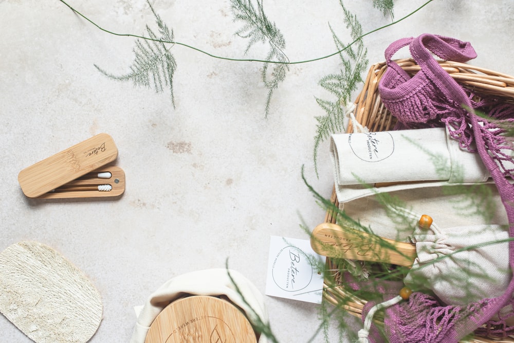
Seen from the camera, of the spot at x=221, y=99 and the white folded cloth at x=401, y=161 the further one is the spot at x=221, y=99.
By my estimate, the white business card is 581 mm from the camera.
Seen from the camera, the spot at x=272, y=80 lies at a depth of 592 mm.
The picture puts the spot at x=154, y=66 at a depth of 566 mm.
